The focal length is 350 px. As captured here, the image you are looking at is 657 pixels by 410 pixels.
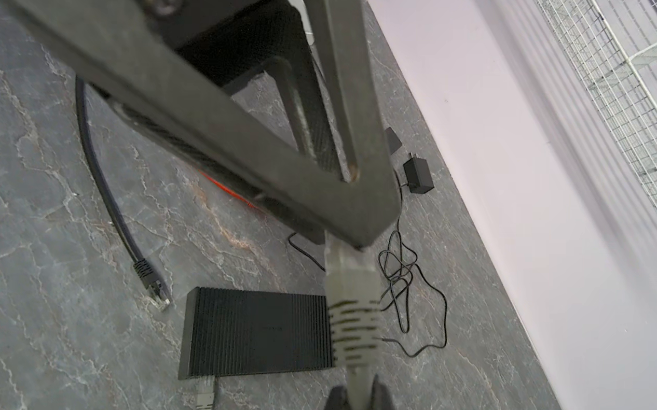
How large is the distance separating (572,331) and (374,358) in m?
0.643

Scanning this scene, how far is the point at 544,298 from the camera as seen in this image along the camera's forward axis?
582mm

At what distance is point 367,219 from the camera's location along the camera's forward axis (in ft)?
0.277

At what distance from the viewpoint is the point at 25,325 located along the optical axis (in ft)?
0.858

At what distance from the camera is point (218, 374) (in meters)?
0.288

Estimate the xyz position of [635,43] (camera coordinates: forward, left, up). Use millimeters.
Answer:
(440, -415, 204)

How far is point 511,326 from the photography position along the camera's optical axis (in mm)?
572

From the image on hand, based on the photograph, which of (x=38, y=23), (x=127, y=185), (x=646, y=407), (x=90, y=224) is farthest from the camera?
(x=646, y=407)

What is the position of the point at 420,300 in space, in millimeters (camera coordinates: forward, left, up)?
(477, -130, -124)

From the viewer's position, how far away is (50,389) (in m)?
0.255

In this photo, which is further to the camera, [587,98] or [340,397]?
[587,98]

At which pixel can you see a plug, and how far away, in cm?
(153, 285), 30.4 cm

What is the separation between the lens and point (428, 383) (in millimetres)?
430

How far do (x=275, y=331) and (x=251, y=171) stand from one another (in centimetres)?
28.0

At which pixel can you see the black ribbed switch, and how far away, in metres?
[255, 334], 0.315 metres

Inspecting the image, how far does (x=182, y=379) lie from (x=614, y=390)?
643mm

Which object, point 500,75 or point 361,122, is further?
point 500,75

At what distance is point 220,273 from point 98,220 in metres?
0.109

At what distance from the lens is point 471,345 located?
0.499 metres
